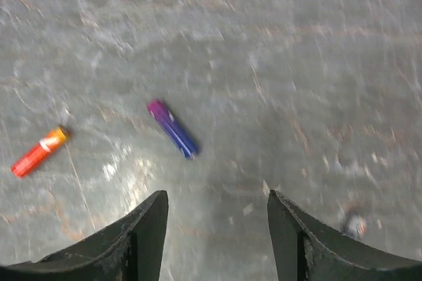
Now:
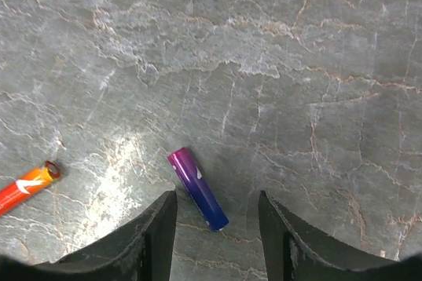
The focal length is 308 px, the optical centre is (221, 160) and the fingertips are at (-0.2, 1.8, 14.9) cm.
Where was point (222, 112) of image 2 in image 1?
[184, 70]
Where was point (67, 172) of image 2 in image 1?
[76, 131]
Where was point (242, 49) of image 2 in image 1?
[192, 21]
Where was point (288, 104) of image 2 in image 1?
[232, 55]
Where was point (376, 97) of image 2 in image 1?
[298, 40]
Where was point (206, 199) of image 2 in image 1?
[179, 134]
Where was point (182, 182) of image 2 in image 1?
[161, 125]
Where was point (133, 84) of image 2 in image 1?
[115, 60]
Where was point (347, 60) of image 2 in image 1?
[272, 16]
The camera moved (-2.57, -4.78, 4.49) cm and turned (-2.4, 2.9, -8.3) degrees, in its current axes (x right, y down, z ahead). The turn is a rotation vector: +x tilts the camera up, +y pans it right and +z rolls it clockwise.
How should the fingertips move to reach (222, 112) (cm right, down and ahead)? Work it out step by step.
Match in image 1: (184, 70)
Lens distortion: small
Without the rotation = (184, 70) rotated by (2.4, -2.9, 8.3) degrees = (182, 50)
Shift in y = 50 − 112 = -62 px
Pixels from centre = 50 − 160 = -110 px
Depth = (focal length × move down − pixels from centre × move ahead) / shift = (308 × (-4.78) − (-110) × 4.49) / (-62) = (-1472.24 − (-493.9)) / (-62) = -978.34 / (-62) = 15.8 cm
Right of the camera = (x − centre x) × depth / focal length = (222 − 221) × 15.8 / 308 = 0.1 cm
Down from the camera = (y − centre y) × depth / focal length = (112 − 160) × 15.8 / 308 = -2.5 cm
From the fingertips = (right, down, depth) − fingertips = (0.1, -2.5, 15.8) − (-0.2, 1.8, 14.9) = (0.3, -4.3, 0.9) cm
Between the fingers? no
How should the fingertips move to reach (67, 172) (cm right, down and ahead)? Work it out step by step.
Match in image 1: (76, 131)
Lens distortion: small
Without the rotation = (76, 131) rotated by (2.4, -2.9, 8.3) degrees = (62, 95)
Shift in y = 95 − 172 = -77 px
Pixels from centre = 95 − 160 = -65 px
Depth = (focal length × move down − pixels from centre × move ahead) / shift = (308 × (-4.78) − (-65) × 4.49) / (-77) = (-1472.24 − (-291.85)) / (-77) = -1180.39 / (-77) = 15.3 cm
Right of the camera = (x − centre x) × depth / focal length = (67 − 221) × 15.3 / 308 = -7.7 cm
Down from the camera = (y − centre y) × depth / focal length = (172 − 160) × 15.3 / 308 = 0.6 cm
From the fingertips = (right, down, depth) − fingertips = (-7.7, 0.6, 15.3) − (-0.2, 1.8, 14.9) = (-7.5, -1.2, 0.4) cm
Between the fingers? no
